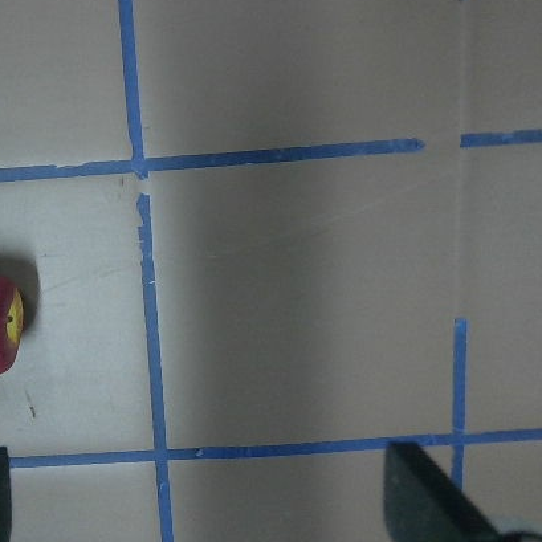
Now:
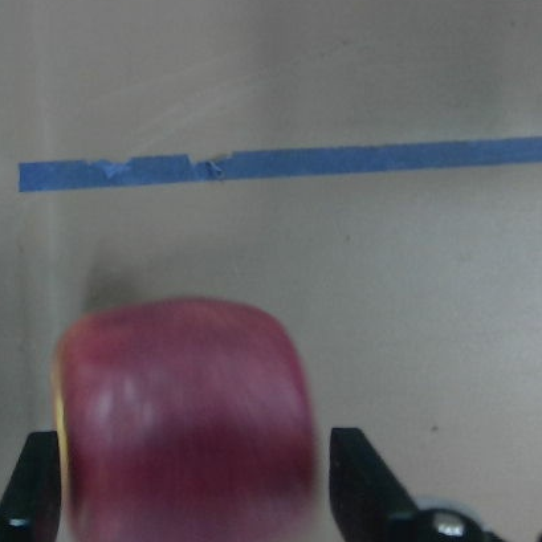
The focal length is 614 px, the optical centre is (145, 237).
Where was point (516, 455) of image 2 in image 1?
out of view
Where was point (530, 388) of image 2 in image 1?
out of view
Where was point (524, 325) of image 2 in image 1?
out of view
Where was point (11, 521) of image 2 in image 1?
on the gripper
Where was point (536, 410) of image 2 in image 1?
out of view
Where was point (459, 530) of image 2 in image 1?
on the gripper
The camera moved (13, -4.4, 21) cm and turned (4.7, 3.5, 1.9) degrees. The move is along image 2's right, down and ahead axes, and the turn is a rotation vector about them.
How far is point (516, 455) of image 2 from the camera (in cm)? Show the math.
Same point in image 1: out of view, so can't triangulate
Estimated depth ≈ 26.8 cm
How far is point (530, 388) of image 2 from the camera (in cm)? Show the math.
Same point in image 1: out of view, so can't triangulate
Estimated depth ≈ 26.5 cm
